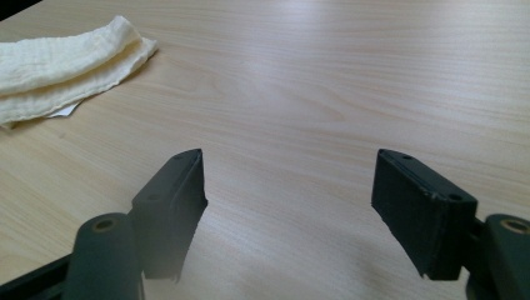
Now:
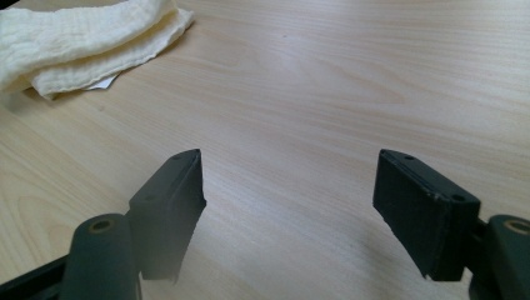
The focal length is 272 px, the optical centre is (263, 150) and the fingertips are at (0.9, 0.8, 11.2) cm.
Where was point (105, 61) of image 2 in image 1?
[67, 90]
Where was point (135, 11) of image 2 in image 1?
[98, 41]
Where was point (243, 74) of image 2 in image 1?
[202, 99]
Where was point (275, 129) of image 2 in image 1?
[230, 149]
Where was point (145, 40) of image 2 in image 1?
[108, 68]
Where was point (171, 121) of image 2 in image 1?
[131, 145]
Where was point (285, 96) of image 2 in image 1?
[241, 119]
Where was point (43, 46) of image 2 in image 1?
[2, 76]
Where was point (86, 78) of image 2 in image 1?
[48, 106]
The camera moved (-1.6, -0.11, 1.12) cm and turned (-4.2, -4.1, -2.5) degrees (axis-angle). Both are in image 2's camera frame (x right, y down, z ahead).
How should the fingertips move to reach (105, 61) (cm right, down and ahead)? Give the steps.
In image 1: (67, 90)
Lens distortion: small
With the camera's turn undone = (67, 90) rotated by (4.2, 4.1, 2.5) degrees = (95, 64)
Parallax in x = 95 − 105 = -10 px
Pixels from centre = 95 − 263 = -168 px
Depth = (focal length × move right − pixels from centre × move ahead) / parallax = (272 × (-1.6) − (-168) × 1.12) / (-10) = (-435.2 − (-188.16)) / (-10) = -247.04 / (-10) = 24.7 cm
Right of the camera ≈ -14.5 cm
Down from the camera ≈ -8.2 cm
From the fingertips = (right, down, depth) − fingertips = (-14.5, -8.2, 24.7) − (0.9, 0.8, 11.2) = (-15.4, -9.0, 13.5) cm
Would closing now pinch that exact spot? no
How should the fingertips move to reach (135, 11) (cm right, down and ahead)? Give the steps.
In image 1: (98, 41)
Lens distortion: small
With the camera's turn undone = (98, 41) rotated by (4.2, 4.1, 2.5) degrees = (124, 15)
Parallax in x = 124 − 135 = -11 px
Pixels from centre = 124 − 263 = -139 px
Depth = (focal length × move right − pixels from centre × move ahead) / parallax = (272 × (-1.6) − (-139) × 1.12) / (-11) = (-435.2 − (-155.68)) / (-11) = -279.52 / (-11) = 25.4 cm
Right of the camera ≈ -12.1 cm
Down from the camera ≈ -13.1 cm
From the fingertips = (right, down, depth) − fingertips = (-12.1, -13.1, 25.4) − (0.9, 0.8, 11.2) = (-13.0, -13.9, 14.2) cm
Would closing now pinch that exact spot? no
